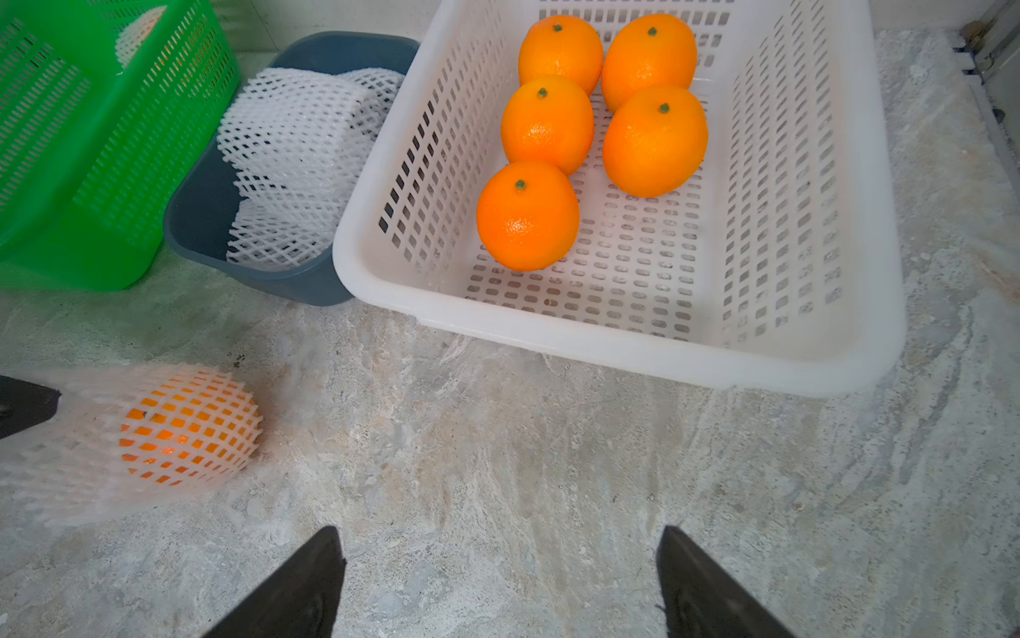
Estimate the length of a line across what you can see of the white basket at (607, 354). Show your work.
Real size ≈ 27.2 cm
Edges: (350, 198), (892, 198)
Size in the image = 892 − 350 = 542 px
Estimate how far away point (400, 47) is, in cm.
32.8
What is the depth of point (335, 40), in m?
0.343
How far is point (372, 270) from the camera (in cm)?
19.5
